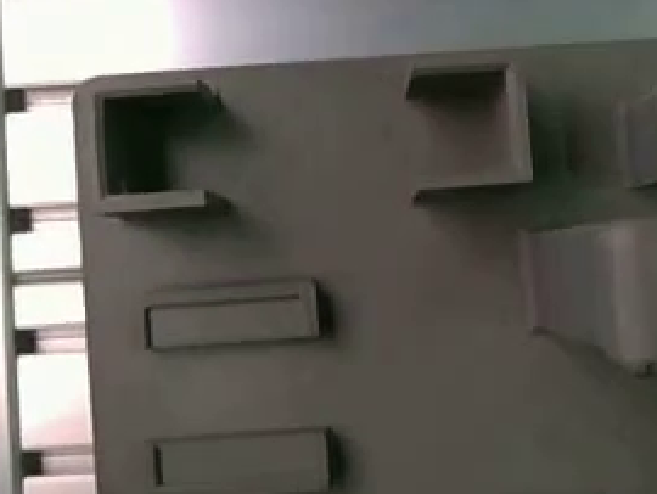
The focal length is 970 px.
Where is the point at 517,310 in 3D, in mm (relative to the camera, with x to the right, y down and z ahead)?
(61, 20, 309)

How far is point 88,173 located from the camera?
0.276 metres

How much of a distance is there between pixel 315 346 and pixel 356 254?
3.2cm

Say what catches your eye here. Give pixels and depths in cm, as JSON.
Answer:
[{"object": "grey holder block", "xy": [402, 237], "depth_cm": 31.0}]

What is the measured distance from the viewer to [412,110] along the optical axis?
30.9cm

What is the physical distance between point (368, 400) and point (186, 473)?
61 millimetres

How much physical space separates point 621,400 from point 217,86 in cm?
16.6

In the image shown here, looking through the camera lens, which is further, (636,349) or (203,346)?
(203,346)

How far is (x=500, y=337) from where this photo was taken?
310 mm

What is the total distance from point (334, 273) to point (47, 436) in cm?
10.8

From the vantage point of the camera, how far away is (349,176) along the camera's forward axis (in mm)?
310

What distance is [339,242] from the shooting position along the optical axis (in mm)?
311

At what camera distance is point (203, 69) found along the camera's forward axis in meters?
0.315

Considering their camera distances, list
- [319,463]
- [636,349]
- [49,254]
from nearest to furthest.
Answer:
[636,349] → [319,463] → [49,254]

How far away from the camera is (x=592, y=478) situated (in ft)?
1.014

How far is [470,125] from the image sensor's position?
307 millimetres

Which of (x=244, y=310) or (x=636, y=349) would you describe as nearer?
(x=636, y=349)

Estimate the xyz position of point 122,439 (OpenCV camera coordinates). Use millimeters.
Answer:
(-65, 61, 313)
